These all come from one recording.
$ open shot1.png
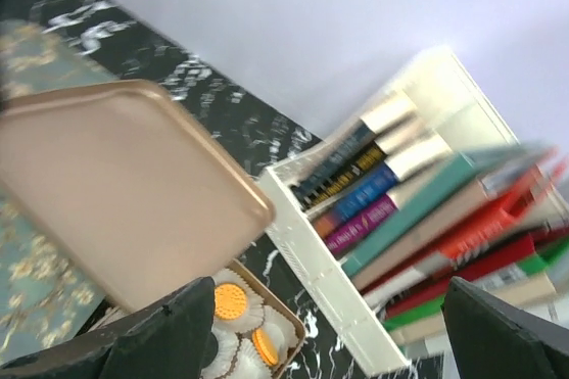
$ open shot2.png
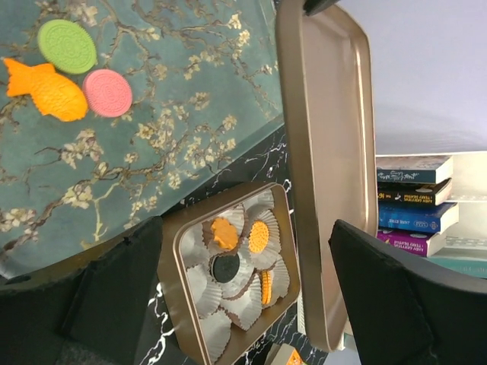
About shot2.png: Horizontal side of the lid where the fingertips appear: left
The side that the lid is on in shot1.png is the left.
